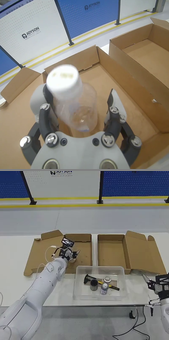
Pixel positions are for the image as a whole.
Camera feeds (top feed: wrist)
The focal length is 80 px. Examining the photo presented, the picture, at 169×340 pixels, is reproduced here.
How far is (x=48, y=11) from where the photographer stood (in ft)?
4.816

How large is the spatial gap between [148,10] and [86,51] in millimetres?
3648

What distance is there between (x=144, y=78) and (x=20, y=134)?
1.211ft

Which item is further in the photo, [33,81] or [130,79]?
[33,81]

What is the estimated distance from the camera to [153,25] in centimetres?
30.5

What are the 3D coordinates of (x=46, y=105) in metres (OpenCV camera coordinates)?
(-0.046, 0.025, 0.088)

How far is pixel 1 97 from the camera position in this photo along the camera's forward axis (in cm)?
154.0

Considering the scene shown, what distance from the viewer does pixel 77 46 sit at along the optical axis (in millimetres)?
1948

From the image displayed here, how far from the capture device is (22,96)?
0.842 ft

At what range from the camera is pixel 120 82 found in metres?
0.241

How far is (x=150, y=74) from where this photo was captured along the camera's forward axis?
18.8 centimetres

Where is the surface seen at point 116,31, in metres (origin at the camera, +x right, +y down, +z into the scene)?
(0.800, -1.325, 1.948)

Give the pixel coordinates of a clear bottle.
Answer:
(76, 108)

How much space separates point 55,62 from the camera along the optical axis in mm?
1781

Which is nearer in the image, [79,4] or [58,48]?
[79,4]

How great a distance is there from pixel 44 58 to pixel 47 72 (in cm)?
204.1

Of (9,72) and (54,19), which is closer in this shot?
(54,19)

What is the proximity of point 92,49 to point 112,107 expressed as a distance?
23.9 cm
